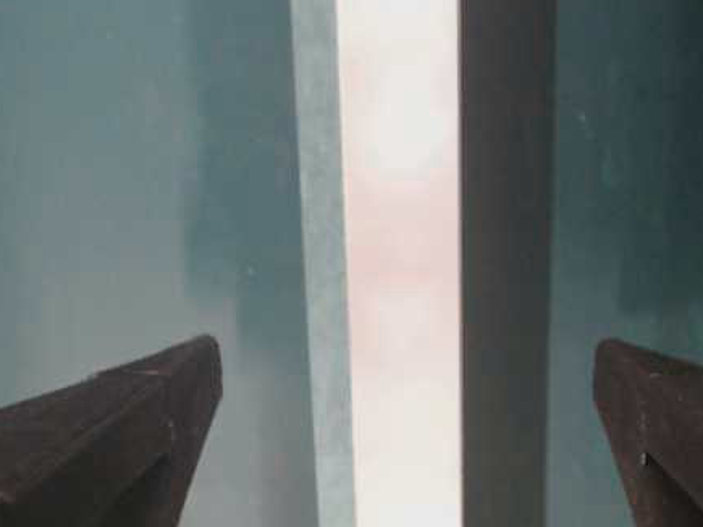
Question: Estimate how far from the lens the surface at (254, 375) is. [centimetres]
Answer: 18.7 cm

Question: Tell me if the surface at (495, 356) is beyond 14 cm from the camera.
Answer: yes

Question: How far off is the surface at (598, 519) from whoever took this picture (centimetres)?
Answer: 18.8 cm

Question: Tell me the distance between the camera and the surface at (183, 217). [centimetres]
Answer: 18.1 cm

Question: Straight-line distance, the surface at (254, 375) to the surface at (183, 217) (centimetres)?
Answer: 3.1 cm

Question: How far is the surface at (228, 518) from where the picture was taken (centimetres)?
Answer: 19.5 cm

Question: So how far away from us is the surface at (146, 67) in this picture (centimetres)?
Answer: 17.6 cm

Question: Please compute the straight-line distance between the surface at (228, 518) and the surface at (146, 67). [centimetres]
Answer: 8.2 cm

